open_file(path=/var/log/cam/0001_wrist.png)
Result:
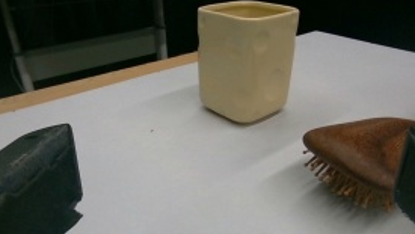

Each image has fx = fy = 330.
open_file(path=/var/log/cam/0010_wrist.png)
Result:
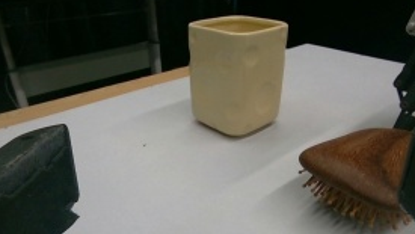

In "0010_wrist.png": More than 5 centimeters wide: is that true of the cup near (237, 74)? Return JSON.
{"value": true}
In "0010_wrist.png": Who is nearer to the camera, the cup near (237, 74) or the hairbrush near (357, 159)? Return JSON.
{"value": "hairbrush"}
